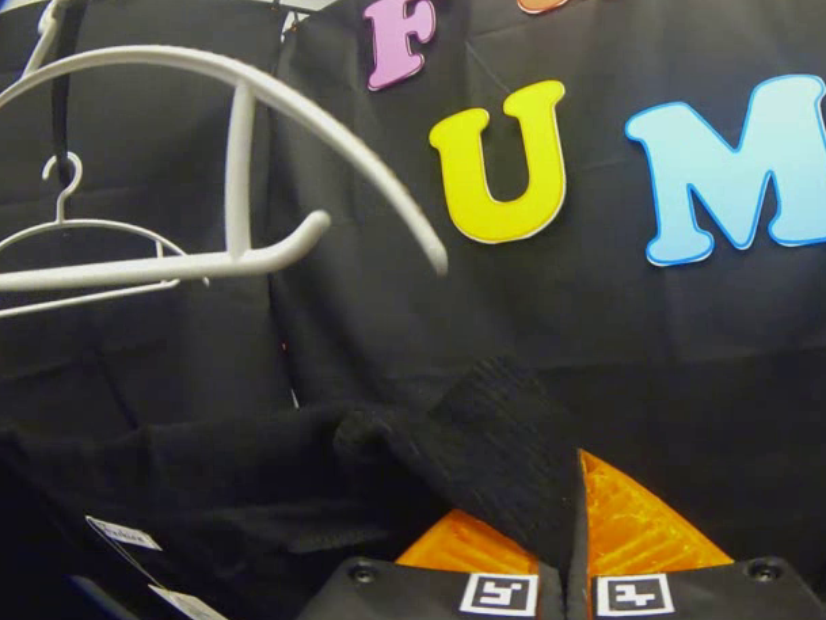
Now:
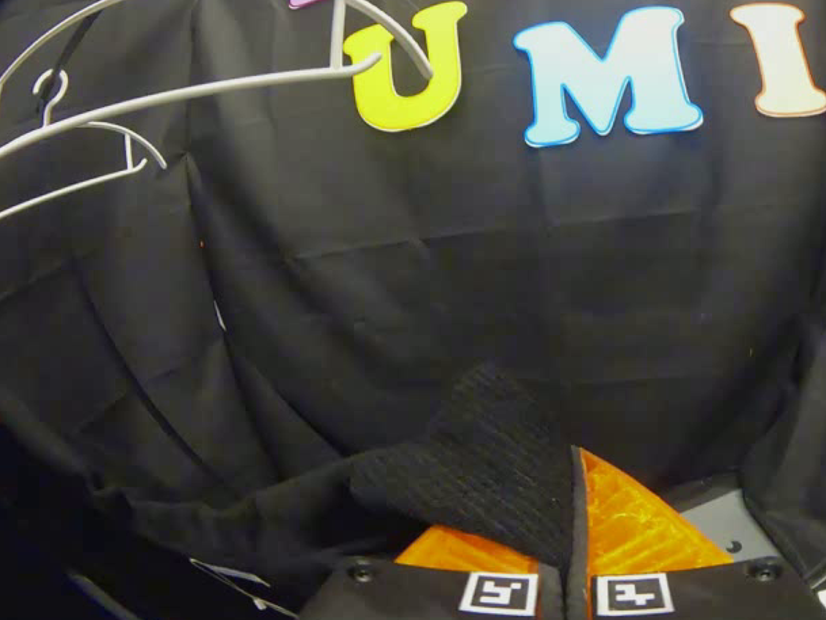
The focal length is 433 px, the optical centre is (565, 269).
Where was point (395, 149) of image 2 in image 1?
[495, 266]
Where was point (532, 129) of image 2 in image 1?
[655, 243]
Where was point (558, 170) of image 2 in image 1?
[688, 294]
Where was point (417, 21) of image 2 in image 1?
[508, 106]
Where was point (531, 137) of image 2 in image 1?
[654, 254]
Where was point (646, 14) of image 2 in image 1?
[781, 85]
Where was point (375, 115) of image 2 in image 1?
[470, 224]
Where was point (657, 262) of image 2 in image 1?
[810, 401]
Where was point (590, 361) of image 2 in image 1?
[721, 513]
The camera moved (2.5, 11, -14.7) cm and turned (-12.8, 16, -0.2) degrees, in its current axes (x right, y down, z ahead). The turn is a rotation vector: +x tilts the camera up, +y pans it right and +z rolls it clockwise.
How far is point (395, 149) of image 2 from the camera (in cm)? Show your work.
Match in image 1: (495, 266)
Lens distortion: too large to triangulate
Depth by eye ≈ 83.3 cm
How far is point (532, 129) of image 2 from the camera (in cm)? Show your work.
Match in image 1: (655, 243)
Lens distortion: too large to triangulate
Depth by eye ≈ 80.8 cm
